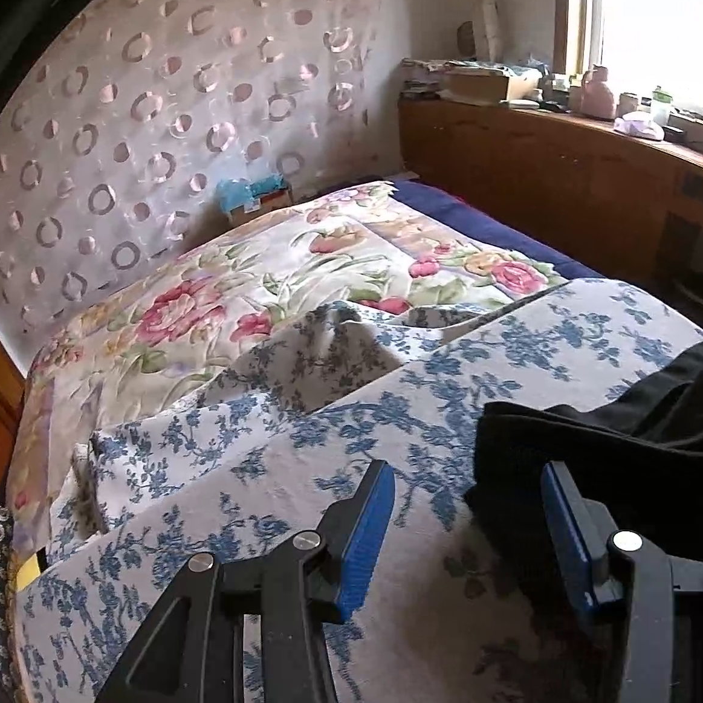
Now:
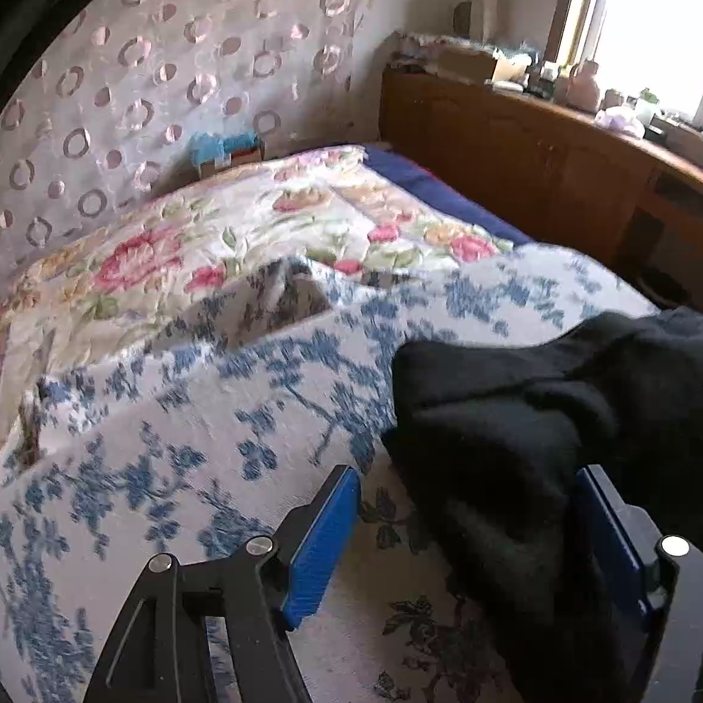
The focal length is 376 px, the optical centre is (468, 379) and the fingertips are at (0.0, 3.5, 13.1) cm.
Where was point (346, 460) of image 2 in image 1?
[429, 519]
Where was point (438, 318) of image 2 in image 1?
[501, 370]
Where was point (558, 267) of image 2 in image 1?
[607, 300]
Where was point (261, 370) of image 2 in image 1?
[335, 437]
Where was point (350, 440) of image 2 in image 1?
[431, 500]
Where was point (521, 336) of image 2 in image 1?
[581, 381]
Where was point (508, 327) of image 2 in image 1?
[568, 373]
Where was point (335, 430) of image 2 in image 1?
[415, 491]
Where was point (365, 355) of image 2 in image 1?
[435, 414]
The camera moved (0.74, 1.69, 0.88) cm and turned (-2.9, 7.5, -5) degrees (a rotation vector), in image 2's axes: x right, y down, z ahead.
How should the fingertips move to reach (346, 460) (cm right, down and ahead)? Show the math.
Same point in image 1: (429, 519)
Lens distortion: too large to triangulate
Depth ≈ 13.8 cm
Right of the camera ≈ -4.7 cm
Down from the camera ≈ 3.1 cm
Offset = (right, down, depth) − fingertips = (-4.7, 3.1, 13.8) − (0.0, 3.5, 13.1) = (-4.7, -0.4, 0.7) cm
Between the fingers? maybe
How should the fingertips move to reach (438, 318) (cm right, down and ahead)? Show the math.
Same point in image 1: (501, 370)
Lens distortion: small
With the camera's turn undone = (501, 370) rotated by (2.9, -7.5, 5) degrees = (453, 352)
Shift in y = 352 − 318 = 34 px
Pixels from centre = 352 − 379 = -27 px
Depth = (focal length × move down − pixels from centre × move ahead) ÷ shift = (376 × 1.69 − (-27) × 0.88) ÷ 34 = (635.44 − (-23.76)) ÷ 34 = 659.2 ÷ 34 = 19.4 cm
Right of the camera = (x − centre x) × depth ÷ focal length = (438 − 468) × 19.4 ÷ 376 = -1.5 cm
Down from the camera = (y − centre y) × depth ÷ focal length = (318 − 379) × 19.4 ÷ 376 = -3.1 cm
Offset = (right, down, depth) − fingertips = (-1.5, -3.1, 19.4) − (0.0, 3.5, 13.1) = (-1.5, -6.6, 6.3) cm
Between the fingers? no
